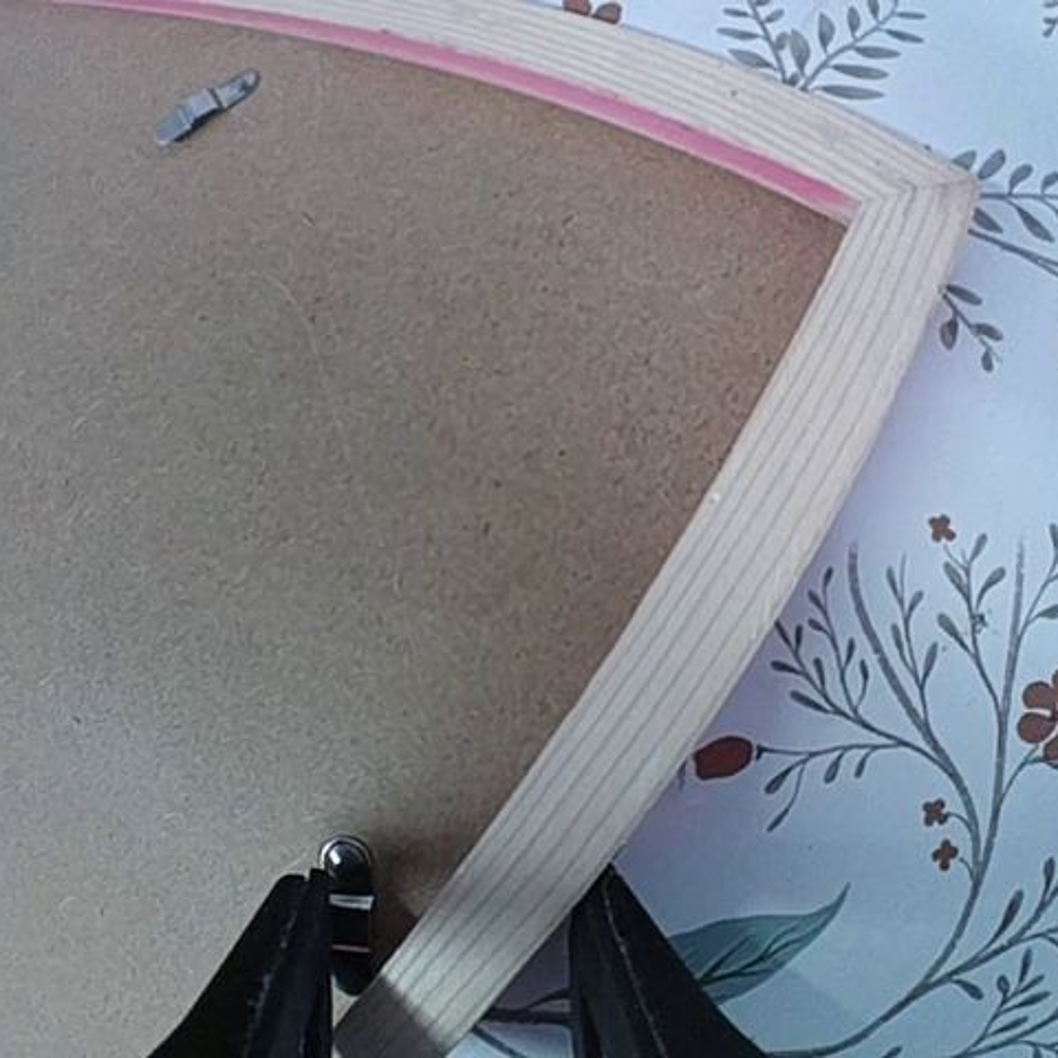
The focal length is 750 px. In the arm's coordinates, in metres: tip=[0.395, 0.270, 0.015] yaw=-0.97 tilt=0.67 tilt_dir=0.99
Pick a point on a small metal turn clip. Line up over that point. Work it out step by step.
Small metal turn clip: at (230, 93)
Going straight down, the gripper lands at: (452, 909)
Gap right in the image ≈ -0.046 m
Gap up in the image ≈ 0.149 m
Image right, in the arm's axes = (cos(yaw), sin(yaw)) = (cos(-0.97), sin(-0.97)) = (0.565, -0.825)
Image up, in the arm's axes = (-sin(yaw), cos(yaw)) = (0.825, 0.565)
Move = gap right · image right + gap up · image up = -0.046 · (0.565, -0.825) + 0.149 · (0.825, 0.565) = (0.097, 0.122) m
Target = tip + move = (0.395, 0.270) + (0.097, 0.122) = (0.492, 0.392) m
Length of the move = √(0.097² + 0.122²) = 0.156 m
Already lined up (within 0.02 m)? 0.156 ≥ 0.02, so no
